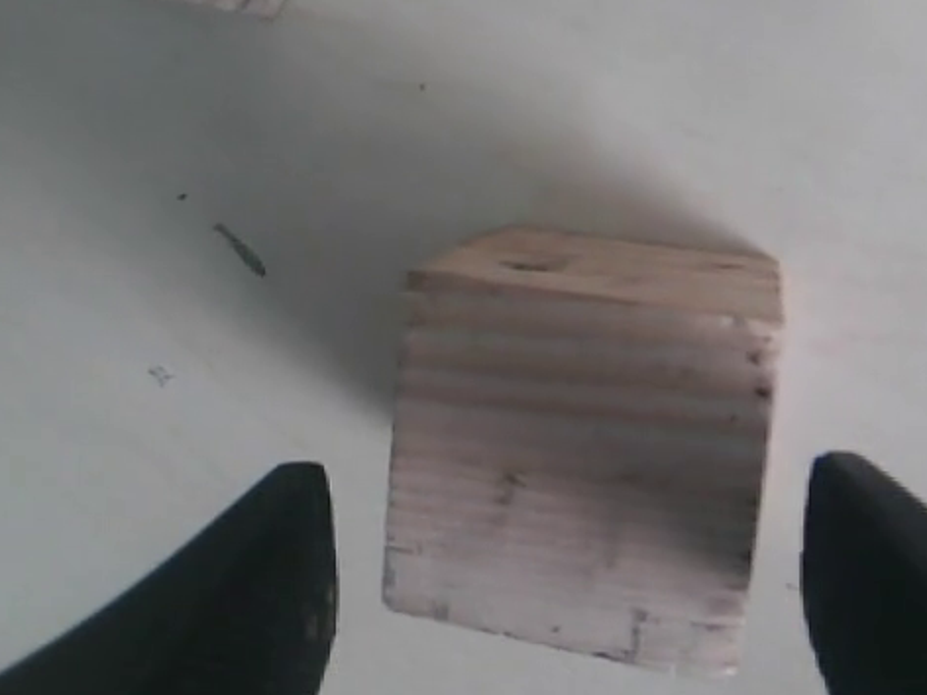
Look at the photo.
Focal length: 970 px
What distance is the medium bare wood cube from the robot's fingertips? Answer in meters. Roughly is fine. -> approximately 0.01 meters
